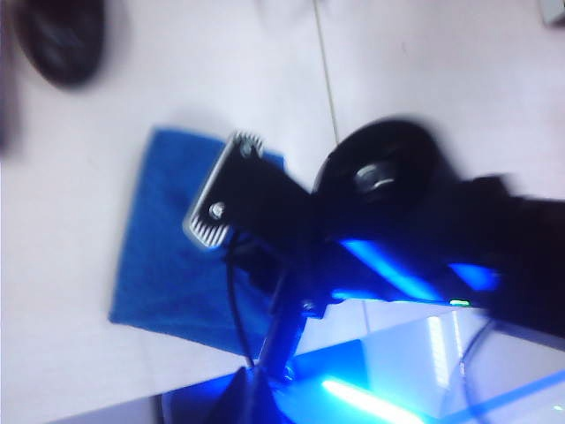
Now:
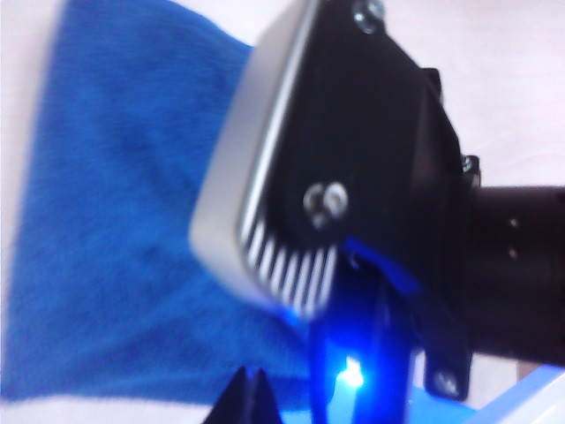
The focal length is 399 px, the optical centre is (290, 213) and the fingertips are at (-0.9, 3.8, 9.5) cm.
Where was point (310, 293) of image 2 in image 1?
[213, 241]
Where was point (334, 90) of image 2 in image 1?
[230, 176]
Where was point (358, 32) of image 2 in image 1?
[241, 157]
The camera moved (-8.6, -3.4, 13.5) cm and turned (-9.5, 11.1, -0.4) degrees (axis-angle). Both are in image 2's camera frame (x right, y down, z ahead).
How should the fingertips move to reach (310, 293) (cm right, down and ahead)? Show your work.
In image 1: (213, 241)
Lens distortion: small
Corrected for the turn = (213, 241) rotated by (9.5, -11.1, 0.4) degrees = (128, 173)
Parallax in x = 128 - 310 = -182 px
Pixels from centre = 128 - 290 = -162 px
Depth = (focal length · move right - pixels from centre · move ahead) / parallax = (399 · (-8.6) - (-162) · 13.5) / (-182) = (-3431.4 - (-2187)) / (-182) = -1244.4 / (-182) = 6.8 cm
Right of the camera = (x - centre x) · depth / focal length = (310 - 290) · 6.8 / 399 = 0.3 cm
Down from the camera = (y - centre y) · depth / focal length = (293 - 213) · 6.8 / 399 = 1.4 cm
Offset = (right, down, depth) - fingertips = (0.3, 1.4, 6.8) - (-0.9, 3.8, 9.5) = (1.2, -2.4, -2.7) cm
If I closed now, would that point be between the fingertips? no
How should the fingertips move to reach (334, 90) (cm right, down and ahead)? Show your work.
In image 1: (230, 176)
Lens distortion: small
Corrected for the turn = (230, 176) rotated by (9.5, -11.1, 0.4) degrees = (145, 103)
Parallax in x = 145 - 334 = -189 px
Pixels from centre = 145 - 290 = -145 px
Depth = (focal length · move right - pixels from centre · move ahead) / parallax = (399 · (-8.6) - (-145) · 13.5) / (-189) = (-3431.4 - (-1957.5)) / (-189) = -1473.9 / (-189) = 7.8 cm
Right of the camera = (x - centre x) · depth / focal length = (334 - 290) · 7.8 / 399 = 0.9 cm
Down from the camera = (y - centre y) · depth / focal length = (90 - 213) · 7.8 / 399 = -2.4 cm
Offset = (right, down, depth) - fingertips = (0.9, -2.4, 7.8) - (-0.9, 3.8, 9.5) = (1.8, -6.2, -1.7) cm
If I closed now, would that point be between the fingertips? no
